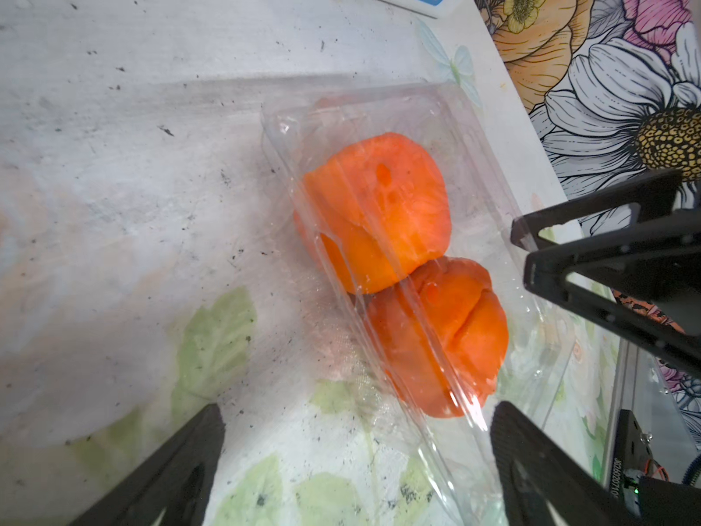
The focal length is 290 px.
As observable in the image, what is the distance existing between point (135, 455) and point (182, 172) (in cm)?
10.8

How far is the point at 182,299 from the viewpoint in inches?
5.05

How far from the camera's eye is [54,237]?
11.1 centimetres

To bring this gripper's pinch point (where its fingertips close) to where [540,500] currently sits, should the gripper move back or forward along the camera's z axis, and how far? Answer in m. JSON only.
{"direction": "back", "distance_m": 0.018}

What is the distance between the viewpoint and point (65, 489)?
0.099 meters

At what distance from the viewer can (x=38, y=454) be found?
0.321 ft

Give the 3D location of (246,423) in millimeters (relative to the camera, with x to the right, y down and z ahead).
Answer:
(-45, 65, 131)

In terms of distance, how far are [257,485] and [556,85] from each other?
0.586m

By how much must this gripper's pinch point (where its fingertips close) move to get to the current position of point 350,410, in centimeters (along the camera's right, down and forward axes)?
(-0.4, 2.6, 6.3)

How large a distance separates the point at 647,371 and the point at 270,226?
24.51 inches

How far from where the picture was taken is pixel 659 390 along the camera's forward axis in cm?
46.4

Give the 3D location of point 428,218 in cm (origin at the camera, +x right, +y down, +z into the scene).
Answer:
(3.9, -2.1, 14.6)

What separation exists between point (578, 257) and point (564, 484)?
84mm

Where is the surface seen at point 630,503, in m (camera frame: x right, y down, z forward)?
(0.272, 0.218, 0.282)

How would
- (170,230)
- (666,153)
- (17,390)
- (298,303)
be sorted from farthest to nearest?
1. (666,153)
2. (298,303)
3. (170,230)
4. (17,390)

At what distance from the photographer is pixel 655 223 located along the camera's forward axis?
4.01 inches

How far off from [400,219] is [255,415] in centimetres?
10.5

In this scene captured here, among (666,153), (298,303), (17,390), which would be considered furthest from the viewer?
(666,153)

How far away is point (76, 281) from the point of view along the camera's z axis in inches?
4.38

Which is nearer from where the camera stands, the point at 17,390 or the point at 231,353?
the point at 17,390

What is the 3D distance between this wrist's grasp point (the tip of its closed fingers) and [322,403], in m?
0.061

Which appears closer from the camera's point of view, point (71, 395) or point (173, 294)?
point (71, 395)

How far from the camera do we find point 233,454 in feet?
0.414

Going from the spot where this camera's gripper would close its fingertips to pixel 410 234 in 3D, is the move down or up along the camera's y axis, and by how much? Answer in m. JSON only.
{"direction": "up", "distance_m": 0.061}

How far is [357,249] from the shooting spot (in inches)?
5.39

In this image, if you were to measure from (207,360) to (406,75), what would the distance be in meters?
0.267

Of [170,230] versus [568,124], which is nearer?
[170,230]
